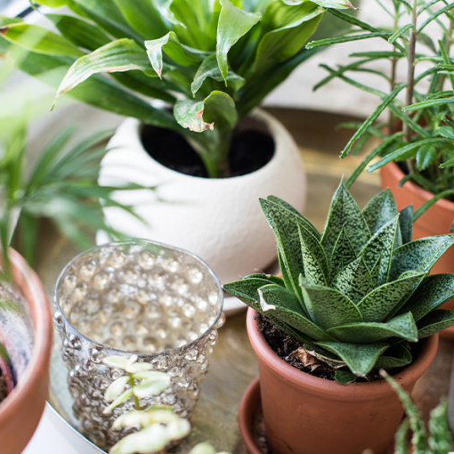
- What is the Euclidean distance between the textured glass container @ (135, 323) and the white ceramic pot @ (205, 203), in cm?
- 7.8 cm
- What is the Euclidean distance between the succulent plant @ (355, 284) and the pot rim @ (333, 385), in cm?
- 4.7 cm
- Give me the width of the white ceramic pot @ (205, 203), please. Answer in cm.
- 11.6 cm
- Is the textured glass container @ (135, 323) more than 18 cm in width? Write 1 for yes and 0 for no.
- 0
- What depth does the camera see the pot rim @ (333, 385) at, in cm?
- 42.5 cm
